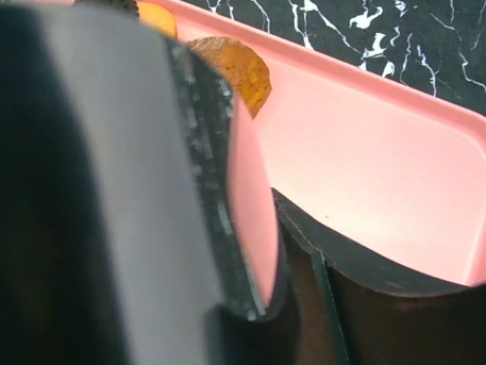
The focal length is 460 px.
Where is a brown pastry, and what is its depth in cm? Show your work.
Position in the image: (237, 63)
Edges: (211, 37), (267, 98)
Size in pixels = sqrt((267 - 211)^2 + (98 - 37)^2) = 83 px
Real size ≈ 4.6 cm
Distance from the camera = focal length * real size / size in pixels = 460 * 4.6 / 83 = 25.5 cm
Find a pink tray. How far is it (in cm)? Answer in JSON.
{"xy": [390, 163], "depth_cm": 25.7}
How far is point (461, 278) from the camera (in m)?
0.240
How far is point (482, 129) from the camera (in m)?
0.256
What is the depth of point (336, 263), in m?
0.081
